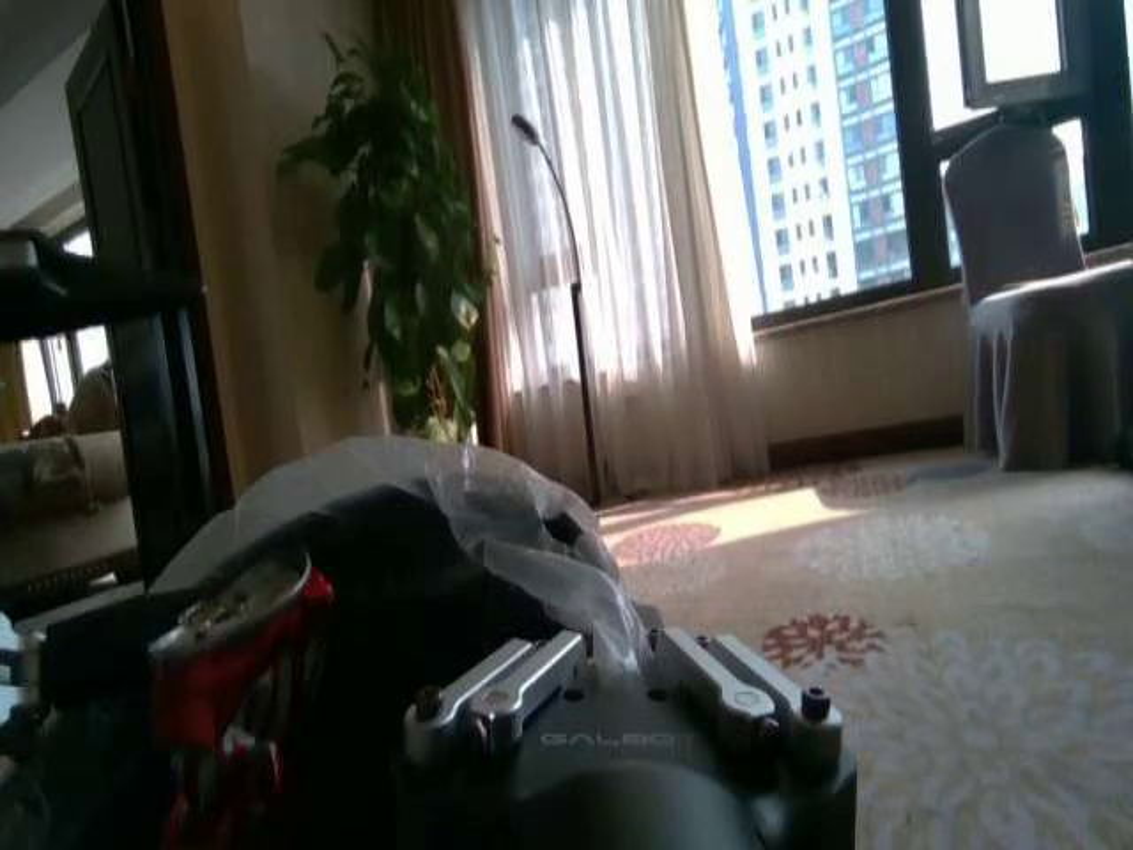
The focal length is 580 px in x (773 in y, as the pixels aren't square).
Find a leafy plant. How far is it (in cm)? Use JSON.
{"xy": [408, 229], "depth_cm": 225.3}
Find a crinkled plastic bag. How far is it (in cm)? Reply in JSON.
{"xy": [493, 500], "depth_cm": 22.3}
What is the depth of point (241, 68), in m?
2.275
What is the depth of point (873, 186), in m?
2.407
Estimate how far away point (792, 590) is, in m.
1.236
